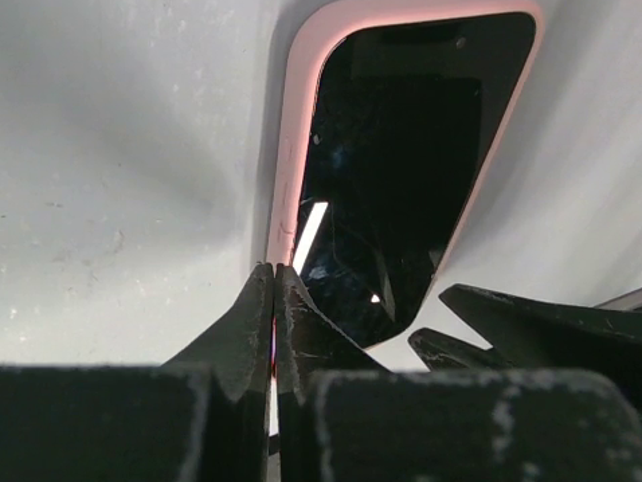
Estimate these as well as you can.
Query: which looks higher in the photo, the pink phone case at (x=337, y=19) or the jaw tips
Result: The pink phone case at (x=337, y=19) is higher in the photo.
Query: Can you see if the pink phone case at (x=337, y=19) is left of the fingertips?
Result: no
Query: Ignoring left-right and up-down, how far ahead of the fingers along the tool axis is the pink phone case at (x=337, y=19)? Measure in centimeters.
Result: 2.2 cm in the pointing direction.
